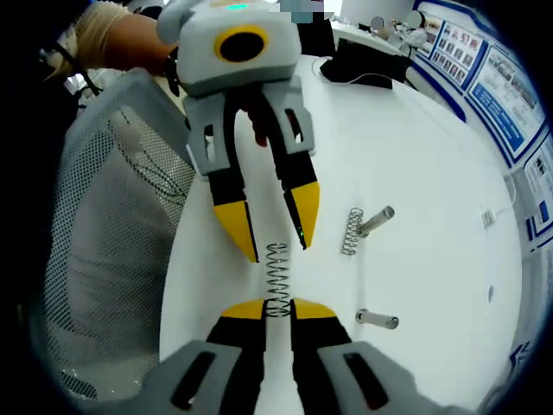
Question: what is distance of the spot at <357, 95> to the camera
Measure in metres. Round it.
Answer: 0.32 m

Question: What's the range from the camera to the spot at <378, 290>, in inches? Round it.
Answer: 7 in

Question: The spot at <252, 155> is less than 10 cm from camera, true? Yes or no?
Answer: no

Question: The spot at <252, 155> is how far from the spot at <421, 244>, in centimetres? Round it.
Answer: 26 cm

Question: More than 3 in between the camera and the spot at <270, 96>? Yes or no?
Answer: yes

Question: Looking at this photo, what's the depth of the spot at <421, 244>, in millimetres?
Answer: 191 mm

